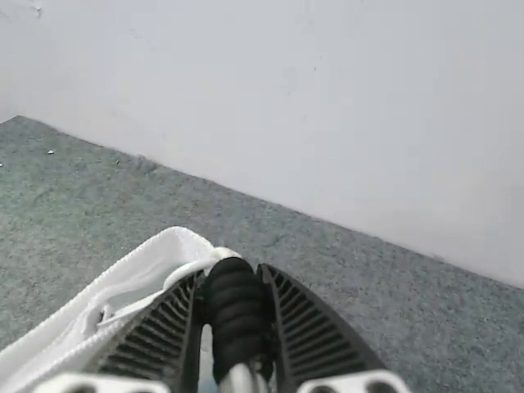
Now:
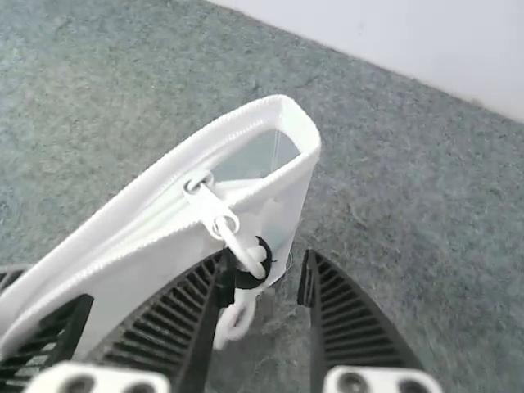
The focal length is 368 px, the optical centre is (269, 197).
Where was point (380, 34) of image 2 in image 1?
[338, 198]
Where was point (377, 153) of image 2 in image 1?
[349, 311]
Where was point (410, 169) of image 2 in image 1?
[384, 327]
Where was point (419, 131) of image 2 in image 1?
[388, 287]
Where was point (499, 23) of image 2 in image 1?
[441, 187]
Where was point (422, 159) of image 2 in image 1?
[395, 315]
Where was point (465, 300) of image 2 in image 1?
out of view
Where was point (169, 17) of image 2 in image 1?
[147, 186]
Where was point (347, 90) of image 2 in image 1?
[313, 248]
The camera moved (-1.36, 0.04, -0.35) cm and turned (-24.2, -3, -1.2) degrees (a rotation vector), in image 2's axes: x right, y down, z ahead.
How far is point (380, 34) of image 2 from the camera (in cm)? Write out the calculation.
Match in image 1: (338, 198)
Lens distortion: small
Without the rotation = (338, 198) rotated by (24.2, 3, 1.2) degrees = (368, 34)
Parallax in x = 368 − 380 = -12 px
Pixels from centre = 368 − 269 = 99 px
Depth = (focal length × move right − pixels from centre × move ahead) ÷ parallax = (368 × (-1.36) − 99 × (-0.35)) ÷ (-12) = (-500.48 − (-34.65)) ÷ (-12) = -465.83 ÷ (-12) = 38.8 cm
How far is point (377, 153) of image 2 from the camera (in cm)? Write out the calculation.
Match in image 1: (349, 311)
Lens distortion: small
Without the rotation = (349, 311) rotated by (24.2, 3, 1.2) degrees = (365, 154)
Parallax in x = 365 − 377 = -12 px
Pixels from centre = 365 − 269 = 96 px
Depth = (focal length × move right − pixels from centre × move ahead) ÷ parallax = (368 × (-1.36) − 96 × (-0.35)) ÷ (-12) = (-500.48 − (-33.6)) ÷ (-12) = -466.88 ÷ (-12) = 38.9 cm
